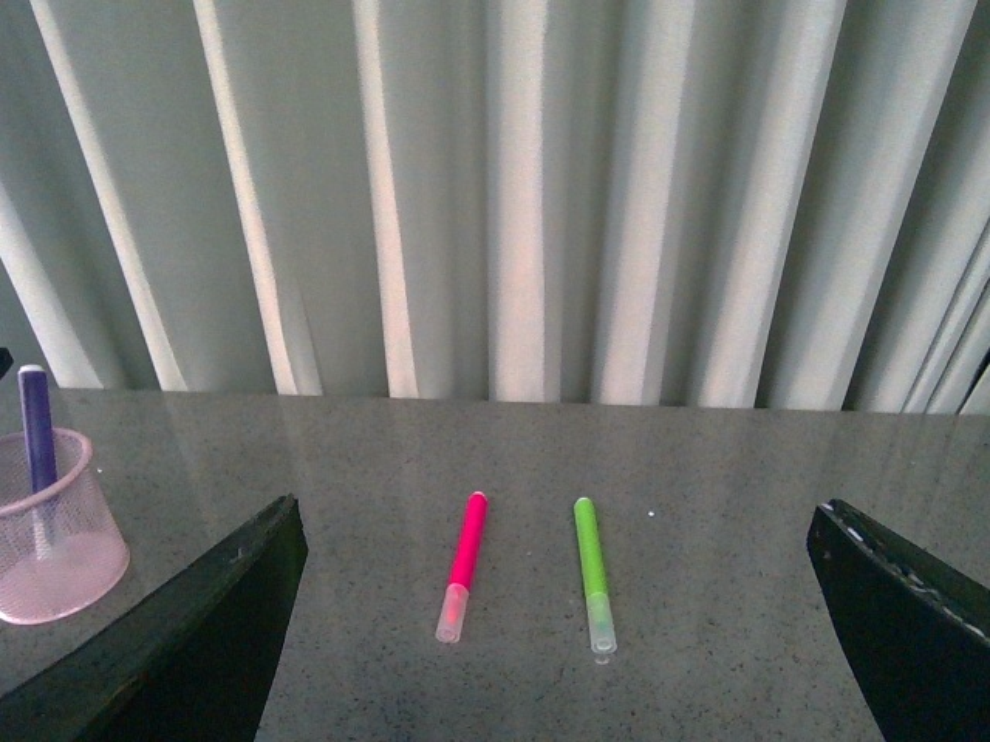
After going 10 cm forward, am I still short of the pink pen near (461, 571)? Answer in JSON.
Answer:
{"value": true}
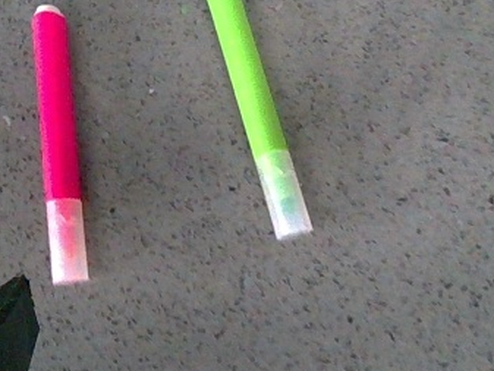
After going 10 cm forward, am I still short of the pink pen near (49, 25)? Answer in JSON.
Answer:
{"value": true}
